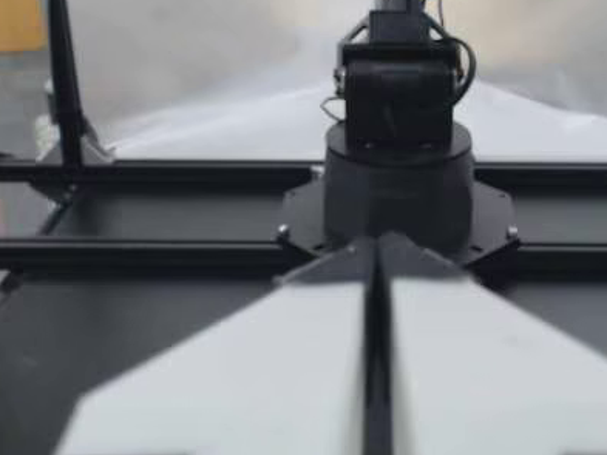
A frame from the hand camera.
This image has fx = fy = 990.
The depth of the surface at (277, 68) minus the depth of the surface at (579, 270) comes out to 0.286 metres.
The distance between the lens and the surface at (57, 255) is 0.692 metres.
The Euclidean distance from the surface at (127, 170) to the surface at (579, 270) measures 0.381 metres.
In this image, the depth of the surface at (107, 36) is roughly 0.925 metres.
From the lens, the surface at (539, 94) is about 0.937 metres away.
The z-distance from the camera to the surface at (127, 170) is 0.827 metres.
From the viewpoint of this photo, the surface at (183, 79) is 0.948 metres away.
